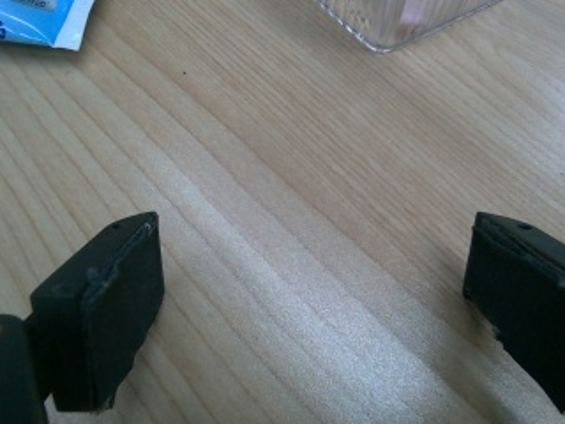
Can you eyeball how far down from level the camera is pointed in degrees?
62°.
